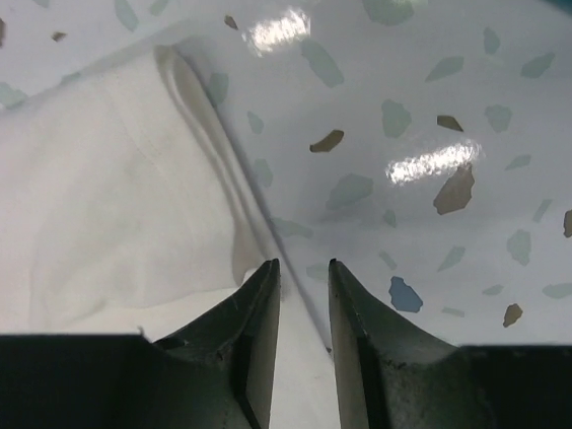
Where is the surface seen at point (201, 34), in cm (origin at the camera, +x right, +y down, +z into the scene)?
(-3.0, -6.4, 14.4)

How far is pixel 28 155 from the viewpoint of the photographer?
6.73 inches

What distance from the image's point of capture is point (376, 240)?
0.17 meters

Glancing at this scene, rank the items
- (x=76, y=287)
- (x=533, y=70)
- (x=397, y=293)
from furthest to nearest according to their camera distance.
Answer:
(x=76, y=287)
(x=397, y=293)
(x=533, y=70)

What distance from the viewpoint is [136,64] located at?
0.495 ft

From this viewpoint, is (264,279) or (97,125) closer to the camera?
(264,279)

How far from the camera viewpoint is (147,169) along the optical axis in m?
0.17

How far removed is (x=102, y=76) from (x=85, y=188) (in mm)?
48

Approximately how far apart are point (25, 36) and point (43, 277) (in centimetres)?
11.0

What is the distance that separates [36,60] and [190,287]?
11.0 centimetres

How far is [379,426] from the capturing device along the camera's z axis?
0.06m

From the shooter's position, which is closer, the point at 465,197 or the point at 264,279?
the point at 264,279

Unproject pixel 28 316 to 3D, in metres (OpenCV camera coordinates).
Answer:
(-0.133, 0.053, 0.211)

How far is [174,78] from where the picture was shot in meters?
0.15

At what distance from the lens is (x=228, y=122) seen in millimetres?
155

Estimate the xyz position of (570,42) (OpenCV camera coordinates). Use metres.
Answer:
(0.095, -0.058, 0.128)

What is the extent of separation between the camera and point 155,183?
6.66 inches

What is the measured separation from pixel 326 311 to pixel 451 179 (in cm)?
8.2

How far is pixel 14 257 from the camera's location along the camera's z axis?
0.643 feet

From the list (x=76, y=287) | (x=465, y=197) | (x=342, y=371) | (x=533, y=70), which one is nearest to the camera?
(x=342, y=371)

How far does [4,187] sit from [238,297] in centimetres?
13.6
